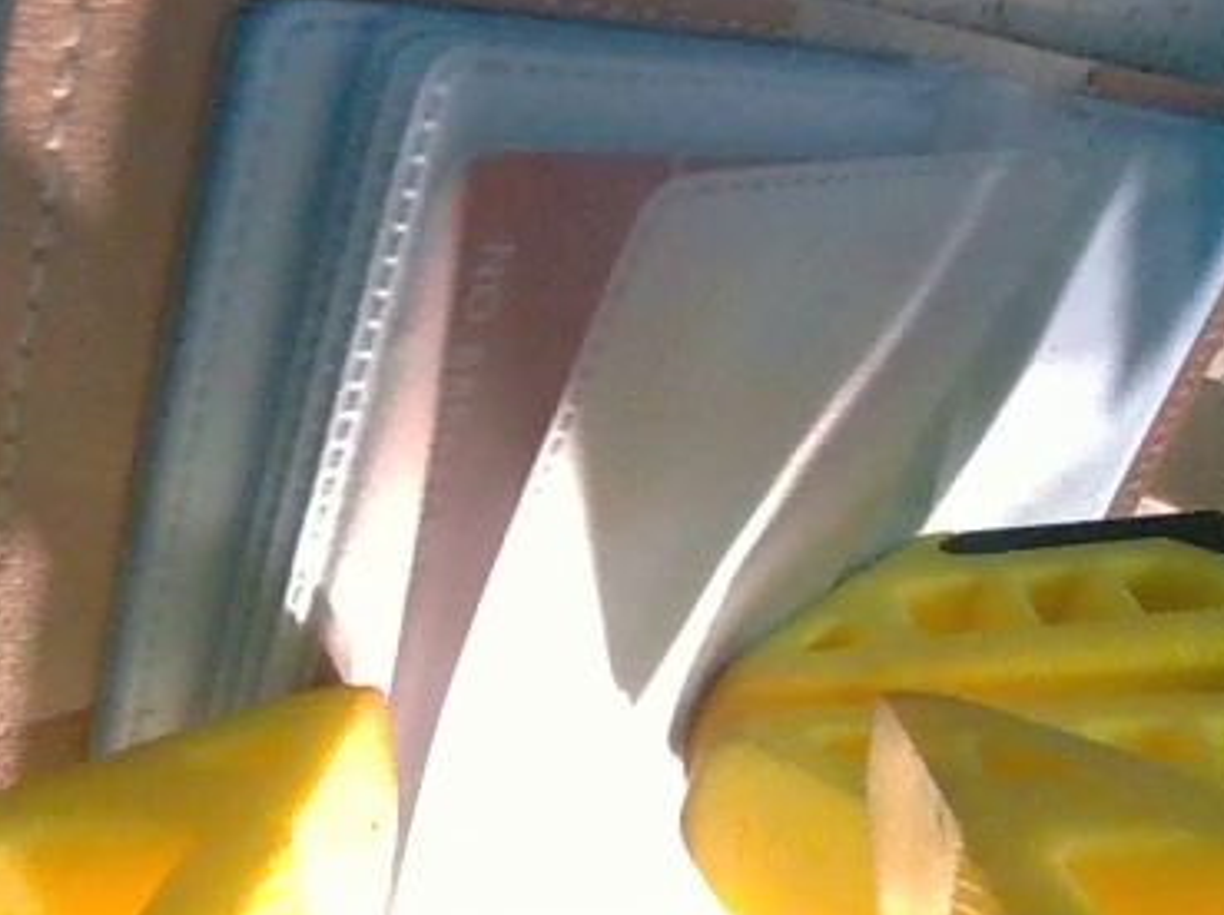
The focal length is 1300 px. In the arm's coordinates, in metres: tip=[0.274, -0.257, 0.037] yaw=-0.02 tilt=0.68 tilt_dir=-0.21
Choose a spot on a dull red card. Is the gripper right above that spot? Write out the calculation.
Dull red card: pixel (515, 323)
Spot straight below the gripper: (499, 618)
Gap right in the image ≈ 0.002 m
Gap up in the image ≈ 0.028 m
Image right, in the arm's axes = (cos(yaw), sin(yaw)) = (cos(-0.02), sin(-0.02)) = (1.000, -0.020)
Image up, in the arm's axes = (-sin(yaw), cos(yaw)) = (0.020, 1.000)
Move = gap right × image right + gap up × image up = 0.002 × (1.000, -0.020) + 0.028 × (0.020, 1.000) = (0.003, 0.028) m
New position = tip + move = (0.274, -0.257) + (0.003, 0.028) = (0.277, -0.229) m
Length of the move = √(0.003² + 0.028²) = 0.028 m
Lined up (within 0.02 m)? 0.028 ≥ 0.02, so no
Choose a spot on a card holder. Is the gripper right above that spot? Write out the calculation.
Card holder: pixel (31, 323)
Spot straight below the gripper: (499, 618)
Gap right in the image ≈ -0.027 m
Gap up in the image ≈ 0.038 m
Image right, in the arm's axes = (cos(yaw), sin(yaw)) = (cos(-0.02), sin(-0.02)) = (1.000, -0.020)
Image up, in the arm's axes = (-sin(yaw), cos(yaw)) = (0.020, 1.000)
Move = gap right × image right + gap up × image up = -0.027 × (1.000, -0.020) + 0.038 × (0.020, 1.000) = (-0.026, 0.039) m
New position = tip + move = (0.274, -0.257) + (-0.026, 0.039) = (0.248, -0.218) m
Length of the move = √((-0.026)² + 0.039²) = 0.047 m
Lined up (within 0.02 m)? 0.047 ≥ 0.02, so no
